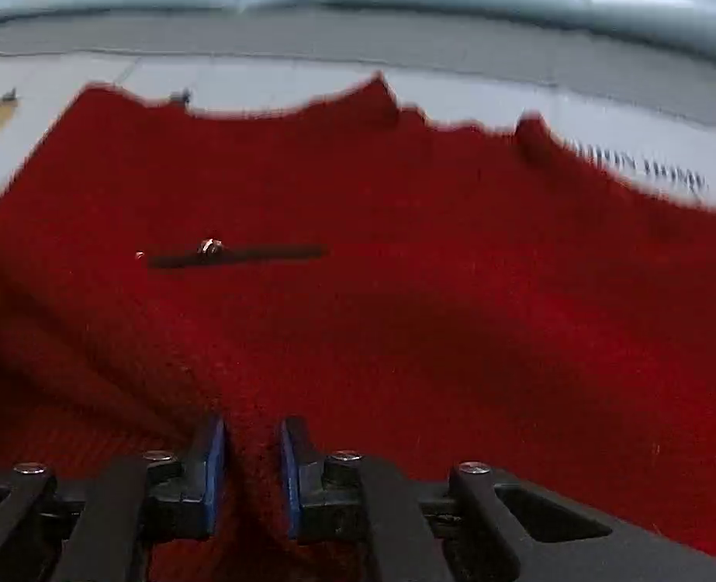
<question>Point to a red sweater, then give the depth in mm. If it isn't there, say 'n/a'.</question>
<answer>(415, 300), 204 millimeters</answer>
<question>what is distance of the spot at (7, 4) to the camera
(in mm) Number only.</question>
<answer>533</answer>
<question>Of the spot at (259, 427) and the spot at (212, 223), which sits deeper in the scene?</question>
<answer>spot at (212, 223)</answer>
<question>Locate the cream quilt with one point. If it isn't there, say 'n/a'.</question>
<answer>n/a</answer>
